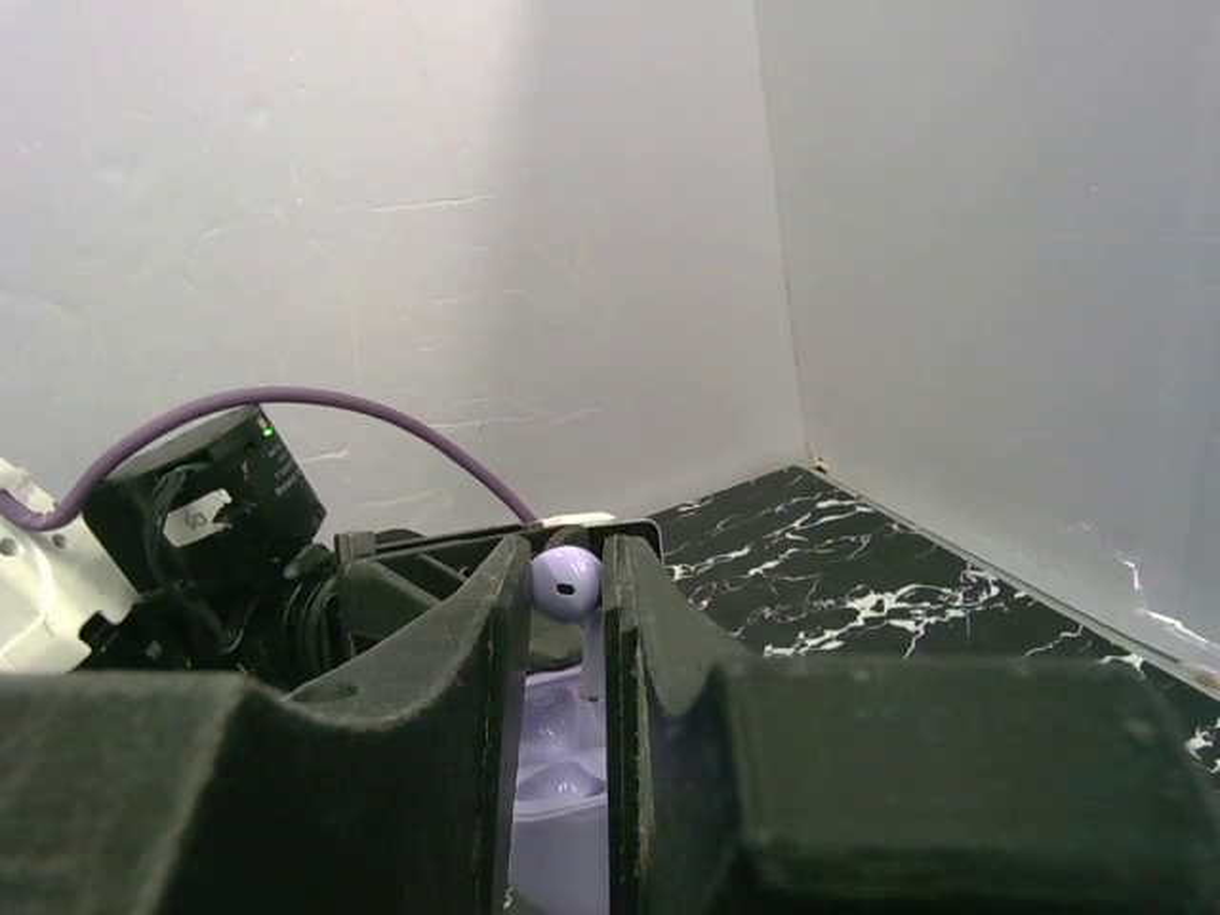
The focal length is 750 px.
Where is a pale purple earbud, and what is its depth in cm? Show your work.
Location: (567, 578)
Opposite edges: (566, 546), (566, 622)
Span in the image = 622 − 546 = 76 px
Physical span ≈ 1.5 cm
Distance = focal length × physical span ÷ span in the image = 750 × 1.5 ÷ 76 = 14.8 cm
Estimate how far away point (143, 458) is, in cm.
27.1
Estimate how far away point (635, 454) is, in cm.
75.2
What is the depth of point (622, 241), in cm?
68.3
